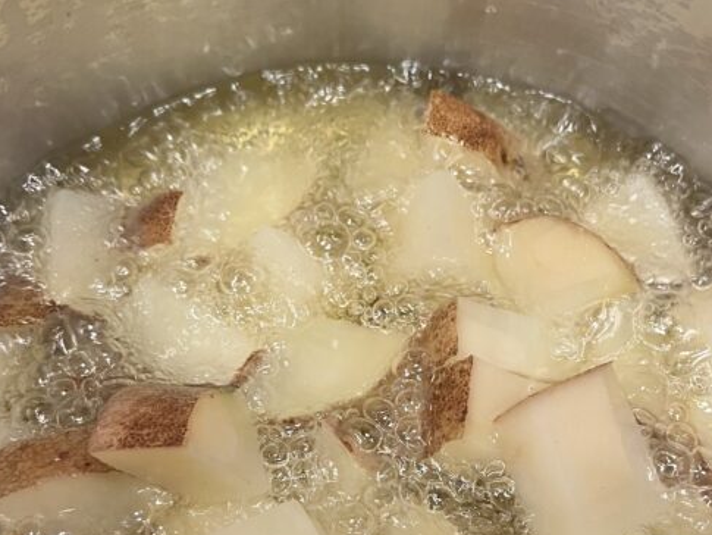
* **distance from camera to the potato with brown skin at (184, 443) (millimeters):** 285
